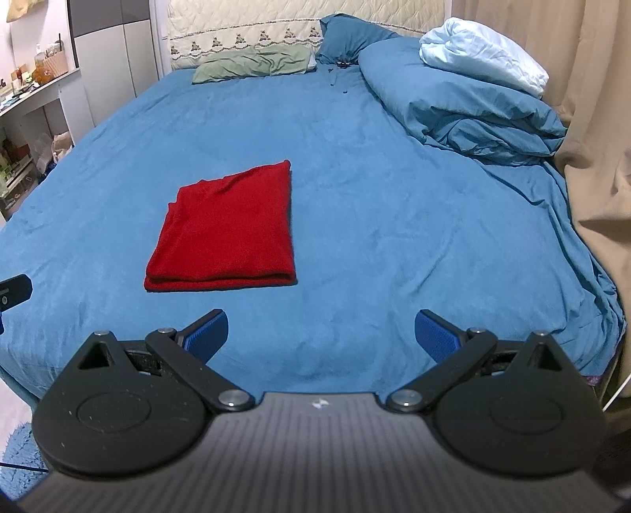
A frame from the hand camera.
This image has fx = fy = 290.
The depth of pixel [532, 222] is 0.498m.
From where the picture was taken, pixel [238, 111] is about 0.917m away.
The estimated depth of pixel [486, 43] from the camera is 0.501m.
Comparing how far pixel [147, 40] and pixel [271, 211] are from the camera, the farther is pixel [147, 40].
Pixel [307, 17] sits 1.361m from the camera.
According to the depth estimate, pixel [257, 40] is 1.446m from the camera.
